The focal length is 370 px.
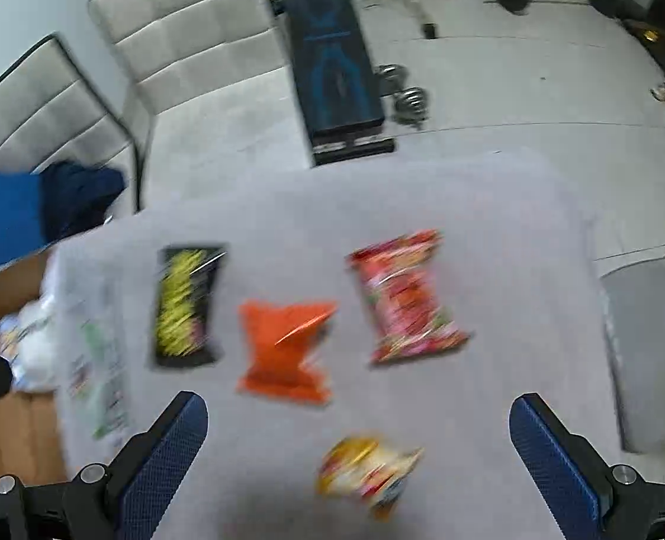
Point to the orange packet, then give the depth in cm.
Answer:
(286, 350), 28.6 cm

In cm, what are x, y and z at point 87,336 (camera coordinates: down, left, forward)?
(6.1, 24.2, 29.4)

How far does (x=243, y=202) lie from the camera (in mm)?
375

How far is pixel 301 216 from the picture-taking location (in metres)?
0.361

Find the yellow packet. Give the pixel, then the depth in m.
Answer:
(366, 472), 0.254 m

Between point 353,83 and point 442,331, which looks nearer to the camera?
point 442,331

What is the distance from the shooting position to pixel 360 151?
1215 millimetres

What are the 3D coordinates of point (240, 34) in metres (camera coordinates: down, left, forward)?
(-0.579, 0.236, 0.739)

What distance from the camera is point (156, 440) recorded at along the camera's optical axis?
0.077 meters

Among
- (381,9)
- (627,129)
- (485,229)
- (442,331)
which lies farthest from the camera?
(381,9)

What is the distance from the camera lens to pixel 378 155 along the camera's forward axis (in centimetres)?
122.7

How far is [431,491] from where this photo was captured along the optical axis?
272 millimetres

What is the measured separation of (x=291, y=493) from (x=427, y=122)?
4.217 ft

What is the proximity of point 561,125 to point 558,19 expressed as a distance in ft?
3.245

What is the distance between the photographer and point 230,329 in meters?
0.339

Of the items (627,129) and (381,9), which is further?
(381,9)

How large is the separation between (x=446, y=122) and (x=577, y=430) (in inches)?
48.13

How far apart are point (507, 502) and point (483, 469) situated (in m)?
0.047

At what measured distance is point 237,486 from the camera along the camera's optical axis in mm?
295
